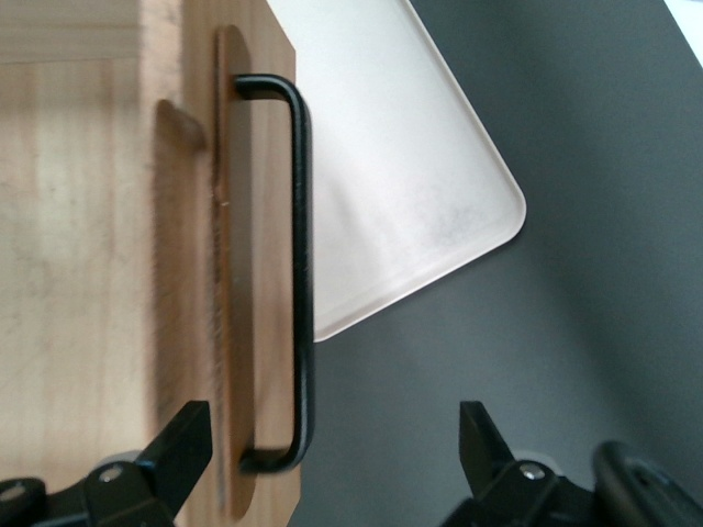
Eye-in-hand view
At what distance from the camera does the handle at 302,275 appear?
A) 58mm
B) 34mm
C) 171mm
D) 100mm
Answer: C
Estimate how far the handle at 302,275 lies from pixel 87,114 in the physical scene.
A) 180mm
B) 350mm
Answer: A
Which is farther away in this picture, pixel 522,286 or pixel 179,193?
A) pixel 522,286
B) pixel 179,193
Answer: A
